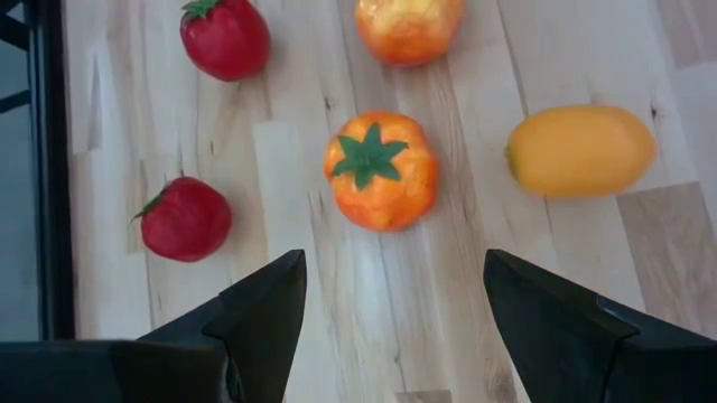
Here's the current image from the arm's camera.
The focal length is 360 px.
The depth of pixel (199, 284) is 326mm.
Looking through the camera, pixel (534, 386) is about 82mm away.
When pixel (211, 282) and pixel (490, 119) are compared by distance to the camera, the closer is pixel (490, 119).
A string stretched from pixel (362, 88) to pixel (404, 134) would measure 90mm.
